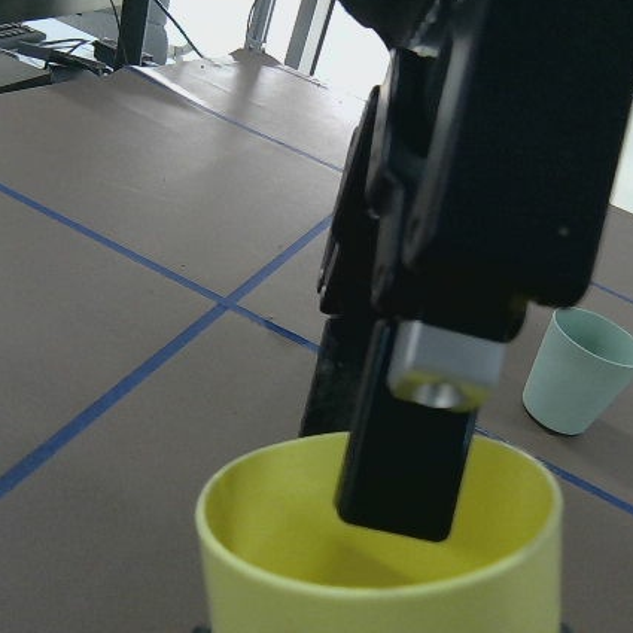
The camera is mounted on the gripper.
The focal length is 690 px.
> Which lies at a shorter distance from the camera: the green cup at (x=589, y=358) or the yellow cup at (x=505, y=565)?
yellow cup
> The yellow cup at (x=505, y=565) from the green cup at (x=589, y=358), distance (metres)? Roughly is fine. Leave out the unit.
0.44
